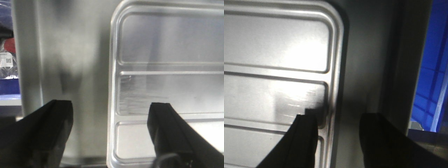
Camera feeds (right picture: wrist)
The distance separating the surface at (308, 48) and the surface at (406, 124) is roughly 9 centimeters.
Relative to the camera, the surface at (406, 124) sits at a depth of 12 centimeters.
Measured in 3D, the distance from the surface at (356, 145) to the surface at (237, 102) is 10 centimeters.
Checking the surface at (231, 135) against the surface at (308, 48), the one with less depth is the surface at (308, 48).
The range from the camera to the surface at (356, 145) is 14 centimeters.
